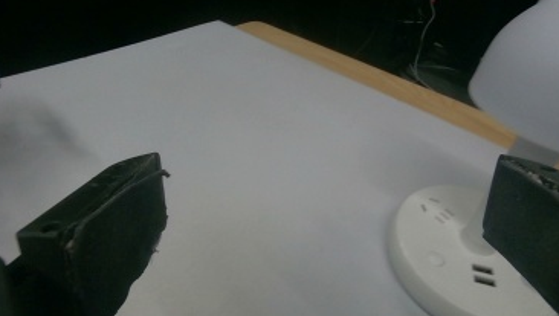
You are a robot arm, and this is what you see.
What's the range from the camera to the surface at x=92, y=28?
0.803 m
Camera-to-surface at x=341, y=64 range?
0.539 m
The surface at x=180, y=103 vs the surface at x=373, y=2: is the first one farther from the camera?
No
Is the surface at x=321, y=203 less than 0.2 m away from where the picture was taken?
No
